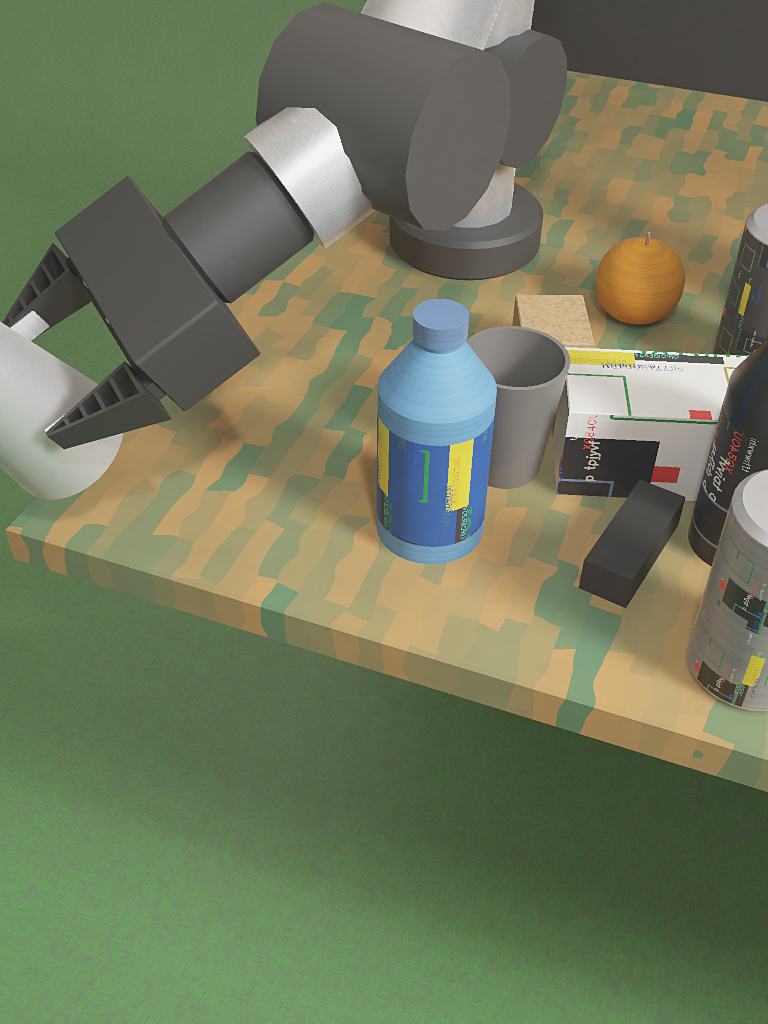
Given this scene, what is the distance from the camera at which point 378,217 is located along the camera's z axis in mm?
992

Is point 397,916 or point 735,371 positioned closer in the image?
point 735,371

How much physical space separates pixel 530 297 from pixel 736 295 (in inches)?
5.54

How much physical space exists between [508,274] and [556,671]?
0.414 m

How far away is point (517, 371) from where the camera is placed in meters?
0.729

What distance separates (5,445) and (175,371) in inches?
4.20

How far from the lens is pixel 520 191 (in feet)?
3.136

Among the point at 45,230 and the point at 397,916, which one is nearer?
the point at 397,916

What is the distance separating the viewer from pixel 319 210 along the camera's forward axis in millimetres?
608

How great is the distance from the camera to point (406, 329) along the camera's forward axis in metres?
0.865

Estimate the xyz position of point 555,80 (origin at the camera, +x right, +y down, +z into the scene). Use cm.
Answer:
(13.0, -32.8, 85.7)

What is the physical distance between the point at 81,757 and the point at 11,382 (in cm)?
101.8

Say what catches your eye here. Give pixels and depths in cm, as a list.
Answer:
- bottle [434, 440]: 61.6 cm
- block [631, 543]: 66.3 cm

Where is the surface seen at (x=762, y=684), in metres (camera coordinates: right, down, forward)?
(0.196, 0.089, 0.584)

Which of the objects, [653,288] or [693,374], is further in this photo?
[653,288]

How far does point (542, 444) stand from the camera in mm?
714

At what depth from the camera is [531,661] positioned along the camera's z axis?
628 mm

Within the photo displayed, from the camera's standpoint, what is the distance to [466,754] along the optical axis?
1521mm
